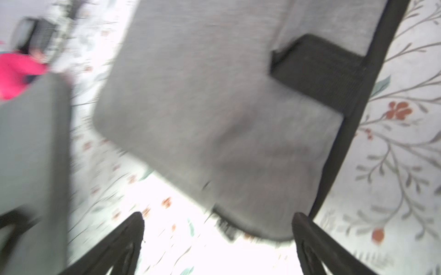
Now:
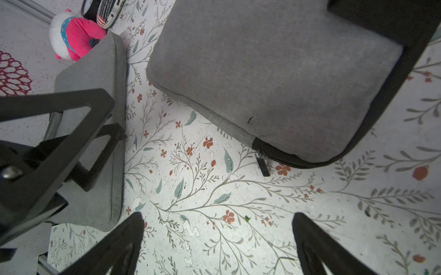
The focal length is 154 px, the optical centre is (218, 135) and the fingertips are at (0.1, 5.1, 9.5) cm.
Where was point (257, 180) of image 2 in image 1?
[222, 248]
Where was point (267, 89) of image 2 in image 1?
[220, 152]
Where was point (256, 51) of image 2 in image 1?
[206, 108]
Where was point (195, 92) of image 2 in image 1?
[146, 147]
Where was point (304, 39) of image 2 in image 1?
[252, 100]
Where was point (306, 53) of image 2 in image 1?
[255, 115]
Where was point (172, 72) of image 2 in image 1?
[120, 123]
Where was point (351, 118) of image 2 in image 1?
[306, 187]
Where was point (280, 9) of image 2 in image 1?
[225, 65]
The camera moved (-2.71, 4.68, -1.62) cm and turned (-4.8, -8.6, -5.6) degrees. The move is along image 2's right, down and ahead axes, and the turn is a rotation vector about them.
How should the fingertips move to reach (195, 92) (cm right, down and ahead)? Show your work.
Match in image 1: (146, 147)
Lens distortion: small, but non-square pixels can throw off triangulation
Depth by eye ≈ 20.7 cm
Right of the camera ≈ -3.1 cm
Down from the camera ≈ -5.4 cm
From the fingertips = (right, down, depth) - fingertips = (-3.1, -5.4, 20.7) - (0.1, 5.1, 9.5) = (-3.2, -10.5, 11.2) cm
Is that point where the fingertips would close? no
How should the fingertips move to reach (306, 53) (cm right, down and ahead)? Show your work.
Match in image 1: (255, 115)
Lens distortion: small, but non-square pixels can throw off triangulation
Depth by eye ≈ 14.1 cm
Right of the camera ≈ 8.0 cm
Down from the camera ≈ -7.0 cm
From the fingertips = (right, down, depth) - fingertips = (8.0, -7.0, 14.1) - (0.1, 5.1, 9.5) = (7.9, -12.1, 4.6) cm
Is that point where the fingertips would close? no
